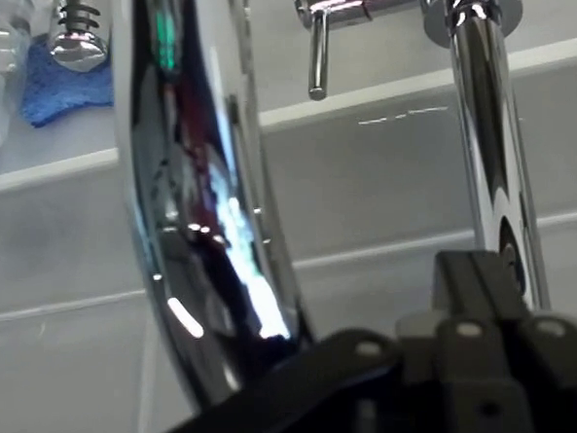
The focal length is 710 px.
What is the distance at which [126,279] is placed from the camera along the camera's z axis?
0.47 metres

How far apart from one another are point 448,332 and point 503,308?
0.060 ft

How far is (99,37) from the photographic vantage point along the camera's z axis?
0.47 meters

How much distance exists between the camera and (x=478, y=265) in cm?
15.5

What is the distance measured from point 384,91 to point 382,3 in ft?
0.23

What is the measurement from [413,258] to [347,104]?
0.11 metres

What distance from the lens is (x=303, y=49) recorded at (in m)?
0.48

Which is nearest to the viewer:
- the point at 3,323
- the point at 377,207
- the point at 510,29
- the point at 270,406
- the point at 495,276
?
the point at 270,406

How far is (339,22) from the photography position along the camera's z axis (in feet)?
1.34

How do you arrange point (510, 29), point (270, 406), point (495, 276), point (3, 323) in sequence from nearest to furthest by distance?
point (270, 406), point (495, 276), point (510, 29), point (3, 323)

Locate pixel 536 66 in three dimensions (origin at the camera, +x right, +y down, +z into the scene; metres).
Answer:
(0.148, -0.089, 0.417)

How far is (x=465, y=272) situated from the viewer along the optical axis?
0.15 metres

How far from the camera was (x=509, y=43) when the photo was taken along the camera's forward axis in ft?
1.39

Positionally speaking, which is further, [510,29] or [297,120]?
[297,120]

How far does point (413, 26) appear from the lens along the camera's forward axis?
0.46 meters

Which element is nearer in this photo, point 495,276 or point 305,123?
point 495,276

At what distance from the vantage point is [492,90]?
1.128 ft

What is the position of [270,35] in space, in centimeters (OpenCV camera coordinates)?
(-1.2, -12.4, 49.3)

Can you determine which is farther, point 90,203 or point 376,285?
point 90,203

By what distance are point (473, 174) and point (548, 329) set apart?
8.45 inches

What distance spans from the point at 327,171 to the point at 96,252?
163 millimetres

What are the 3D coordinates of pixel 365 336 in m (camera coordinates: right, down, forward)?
(0.013, 0.021, 0.121)

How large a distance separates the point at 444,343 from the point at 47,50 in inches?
17.61
